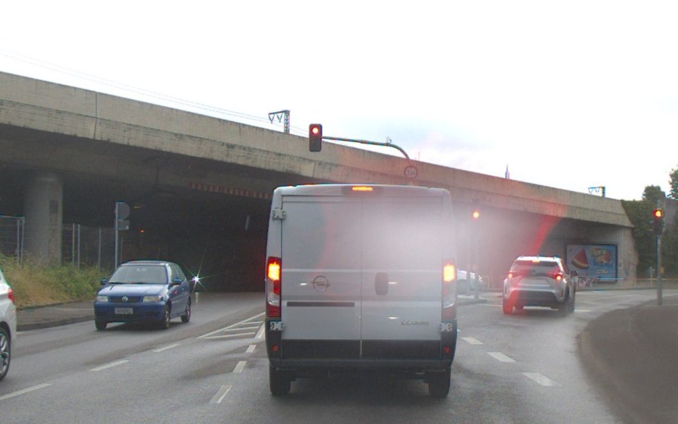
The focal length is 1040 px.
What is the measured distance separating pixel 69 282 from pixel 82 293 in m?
0.65

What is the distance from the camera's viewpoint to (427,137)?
41.1 metres

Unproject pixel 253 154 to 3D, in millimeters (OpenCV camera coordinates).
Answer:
(-3815, -2424, 46686)

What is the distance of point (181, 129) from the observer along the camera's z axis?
143 ft

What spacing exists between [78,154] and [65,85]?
4.06 metres

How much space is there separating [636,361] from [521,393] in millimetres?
3049

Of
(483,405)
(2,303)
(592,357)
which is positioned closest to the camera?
(483,405)

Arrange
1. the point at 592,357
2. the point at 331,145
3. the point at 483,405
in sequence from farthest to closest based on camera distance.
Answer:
the point at 331,145
the point at 592,357
the point at 483,405

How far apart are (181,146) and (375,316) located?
110 ft

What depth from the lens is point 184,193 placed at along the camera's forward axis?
50.4 m

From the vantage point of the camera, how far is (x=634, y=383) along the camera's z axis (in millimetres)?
11602

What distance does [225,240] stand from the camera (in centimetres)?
7863

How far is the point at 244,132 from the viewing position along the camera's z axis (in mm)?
46356

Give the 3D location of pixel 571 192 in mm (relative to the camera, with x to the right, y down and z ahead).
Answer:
(15517, -1266, 69356)

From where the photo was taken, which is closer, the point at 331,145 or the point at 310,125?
the point at 310,125

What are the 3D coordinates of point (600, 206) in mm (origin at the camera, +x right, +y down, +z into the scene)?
(18319, -402, 72687)

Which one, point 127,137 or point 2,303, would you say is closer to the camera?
point 2,303

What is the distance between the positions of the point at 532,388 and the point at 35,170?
3415 centimetres

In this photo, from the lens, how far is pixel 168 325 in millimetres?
22578

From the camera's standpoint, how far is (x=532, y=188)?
216ft

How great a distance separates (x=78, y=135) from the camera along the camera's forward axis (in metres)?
39.9

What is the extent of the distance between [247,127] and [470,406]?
1449 inches

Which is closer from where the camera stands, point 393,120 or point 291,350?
point 291,350
